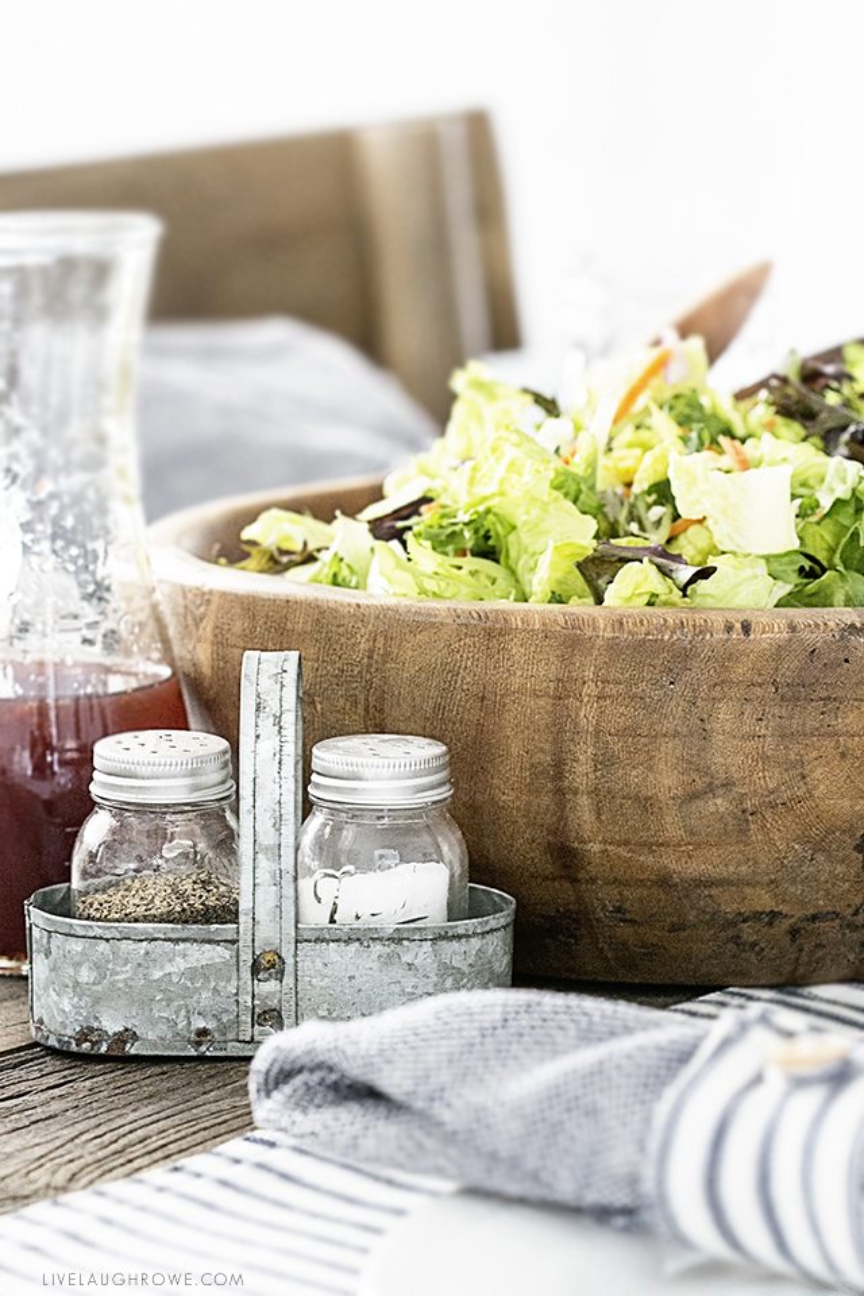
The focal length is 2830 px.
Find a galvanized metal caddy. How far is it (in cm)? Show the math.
Location: (262, 944)
Edges: (31, 996), (501, 891)
Apparent size = sqrt((501 - 31)**2 + (996 - 891)**2) = 482 px
Real size ~ 14.8 cm
Distance from the camera = focal length * real size / apparent size = 2830 * 14.8 / 482 = 86.9 cm
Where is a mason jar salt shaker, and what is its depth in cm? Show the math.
Location: (381, 834)
Edges: (377, 735), (385, 925)
Apparent size = sqrt((385 - 377)**2 + (925 - 735)**2) = 190 px
Real size ~ 5.9 cm
Distance from the camera = focal length * real size / apparent size = 2830 * 5.9 / 190 = 87.9 cm
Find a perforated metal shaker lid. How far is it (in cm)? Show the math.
Location: (161, 767)
Edges: (93, 768), (230, 767)
Apparent size = sqrt((230 - 93)**2 + (768 - 767)**2) = 137 px
Real size ~ 4.2 cm
Distance from the camera = focal length * real size / apparent size = 2830 * 4.2 / 137 = 86.8 cm
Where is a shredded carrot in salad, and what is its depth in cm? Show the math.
Location: (643, 382)
Edges: (612, 423), (670, 347)
Apparent size = sqrt((670 - 612)**2 + (423 - 347)**2) = 96 px
Real size ~ 3.9 cm
Distance from the camera = focal length * real size / apparent size = 2830 * 3.9 / 96 = 115.0 cm
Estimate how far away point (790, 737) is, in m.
0.893
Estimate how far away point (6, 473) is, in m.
1.001
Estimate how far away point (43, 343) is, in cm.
107.2
